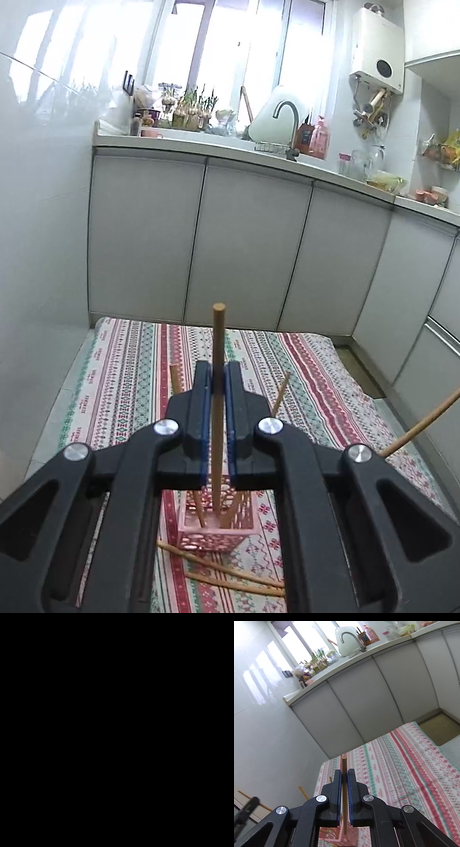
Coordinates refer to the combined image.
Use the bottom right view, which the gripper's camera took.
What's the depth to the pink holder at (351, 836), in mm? 274 millimetres.
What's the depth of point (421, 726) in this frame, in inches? 40.4 inches.
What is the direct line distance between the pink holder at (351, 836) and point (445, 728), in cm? 101.0 centimetres.
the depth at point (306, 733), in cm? 109.0 centimetres.
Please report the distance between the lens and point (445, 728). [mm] 825 millimetres.
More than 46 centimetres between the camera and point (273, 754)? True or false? True.
